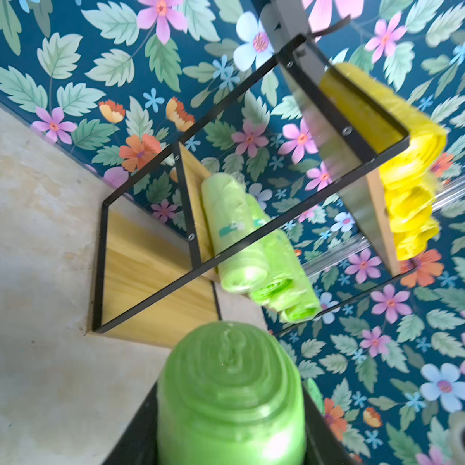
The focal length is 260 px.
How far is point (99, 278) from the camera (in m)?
0.349
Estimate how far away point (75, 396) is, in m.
0.269
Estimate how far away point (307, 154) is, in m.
0.573
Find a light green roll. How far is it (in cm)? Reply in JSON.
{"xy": [231, 410], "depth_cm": 6.5}
